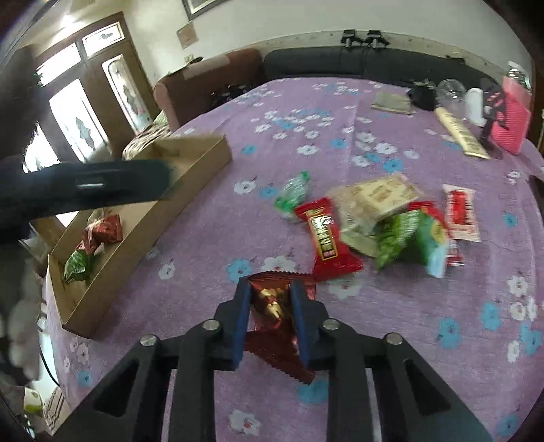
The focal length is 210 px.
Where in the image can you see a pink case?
[512, 116]

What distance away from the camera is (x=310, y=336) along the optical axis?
0.235 feet

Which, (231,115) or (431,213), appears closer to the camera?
(431,213)

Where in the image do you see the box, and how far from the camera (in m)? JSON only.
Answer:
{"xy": [112, 269], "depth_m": 0.156}

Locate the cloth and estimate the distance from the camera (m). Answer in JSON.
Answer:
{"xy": [195, 300], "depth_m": 0.151}

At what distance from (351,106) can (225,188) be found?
29.3cm

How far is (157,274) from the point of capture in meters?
0.176

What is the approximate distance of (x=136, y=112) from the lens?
227.9 cm

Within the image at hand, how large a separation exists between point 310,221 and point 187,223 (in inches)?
5.21

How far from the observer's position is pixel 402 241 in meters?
0.114

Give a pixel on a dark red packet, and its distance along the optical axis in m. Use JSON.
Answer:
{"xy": [275, 326], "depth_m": 0.096}

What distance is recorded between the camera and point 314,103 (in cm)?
36.7

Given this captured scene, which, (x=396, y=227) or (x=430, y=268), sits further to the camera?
(x=396, y=227)

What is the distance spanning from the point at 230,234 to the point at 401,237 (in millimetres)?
142

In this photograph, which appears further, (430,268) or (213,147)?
(213,147)

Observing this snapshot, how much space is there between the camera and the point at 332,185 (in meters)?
0.198

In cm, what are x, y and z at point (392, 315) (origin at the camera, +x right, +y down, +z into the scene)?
(7.9, 5.6, 11.2)

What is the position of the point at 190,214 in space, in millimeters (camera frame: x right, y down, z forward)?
(-90, -18, 220)

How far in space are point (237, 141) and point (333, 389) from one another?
33.1 cm

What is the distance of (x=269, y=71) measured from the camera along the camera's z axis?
1.286 meters

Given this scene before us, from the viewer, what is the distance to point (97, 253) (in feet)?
0.703
